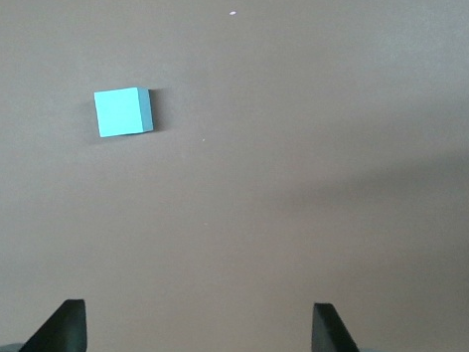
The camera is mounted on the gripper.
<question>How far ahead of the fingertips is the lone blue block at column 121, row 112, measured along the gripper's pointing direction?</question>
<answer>351 mm</answer>
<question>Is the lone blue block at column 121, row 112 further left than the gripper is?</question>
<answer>yes</answer>
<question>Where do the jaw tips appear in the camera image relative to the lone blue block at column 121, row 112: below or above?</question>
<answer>below</answer>
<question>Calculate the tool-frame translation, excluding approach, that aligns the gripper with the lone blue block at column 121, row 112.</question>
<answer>125 mm to the left, then 116 mm up</answer>
